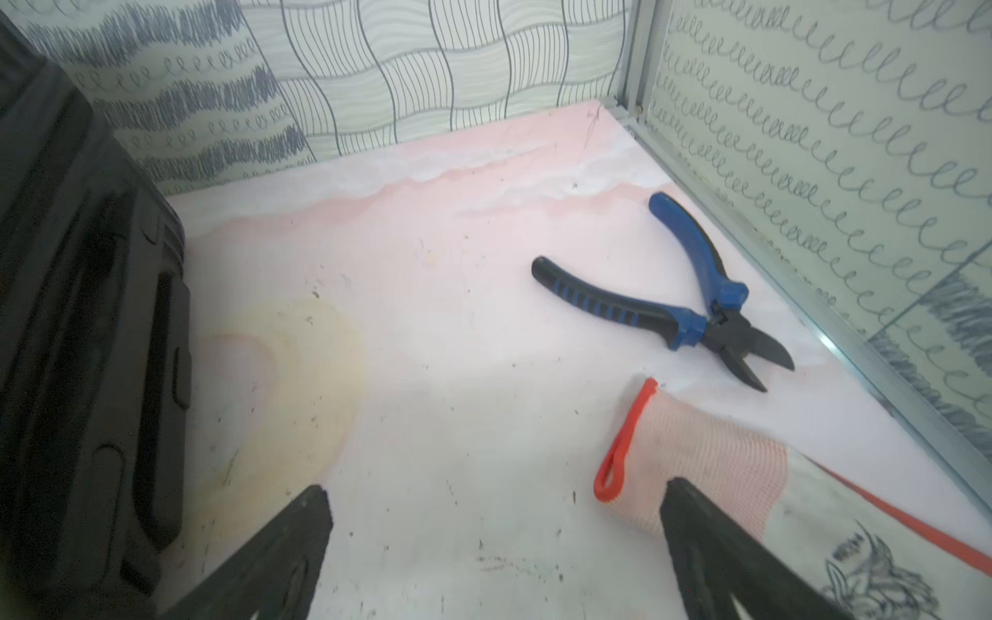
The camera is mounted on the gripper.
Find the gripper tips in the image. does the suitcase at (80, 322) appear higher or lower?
higher
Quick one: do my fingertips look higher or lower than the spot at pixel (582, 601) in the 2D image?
higher
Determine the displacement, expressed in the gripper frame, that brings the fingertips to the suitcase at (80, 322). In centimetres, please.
19.9 left / 0.7 up / 8.1 forward
